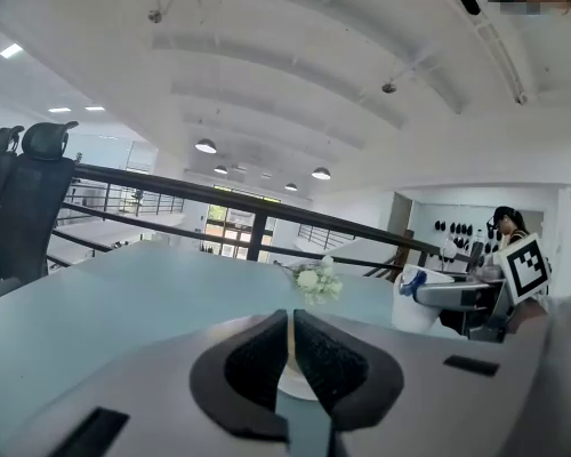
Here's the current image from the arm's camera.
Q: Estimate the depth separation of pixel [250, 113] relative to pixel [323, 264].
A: 11.4 feet behind.
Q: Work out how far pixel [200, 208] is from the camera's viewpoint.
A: About 22.3 feet.
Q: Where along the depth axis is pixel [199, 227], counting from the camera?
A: Approximately 22.6 feet.
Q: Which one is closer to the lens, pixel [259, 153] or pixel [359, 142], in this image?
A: Closer: pixel [359, 142]
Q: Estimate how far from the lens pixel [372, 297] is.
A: It's about 1.8 feet away.
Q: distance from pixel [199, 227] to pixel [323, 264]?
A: Looks like 24.2 feet.
